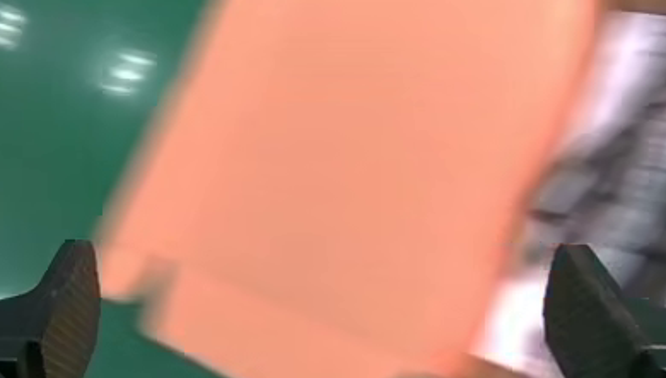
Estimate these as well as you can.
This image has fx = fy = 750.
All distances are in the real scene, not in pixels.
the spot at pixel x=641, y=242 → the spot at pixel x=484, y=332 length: 0.084 meters
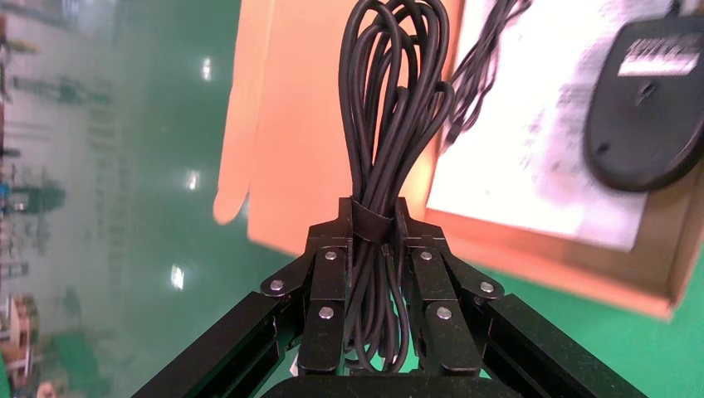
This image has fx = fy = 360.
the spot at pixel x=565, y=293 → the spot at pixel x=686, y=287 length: 0.063 meters
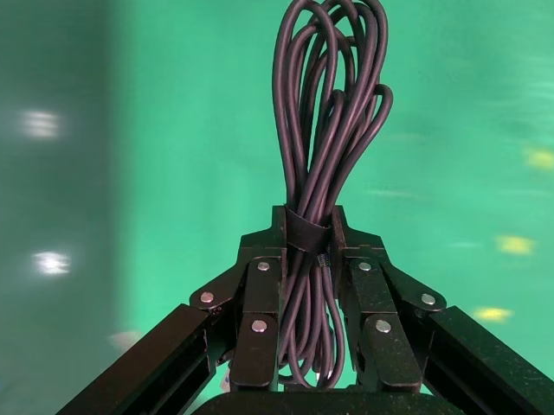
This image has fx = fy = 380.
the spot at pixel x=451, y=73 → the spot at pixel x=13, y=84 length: 0.408 meters
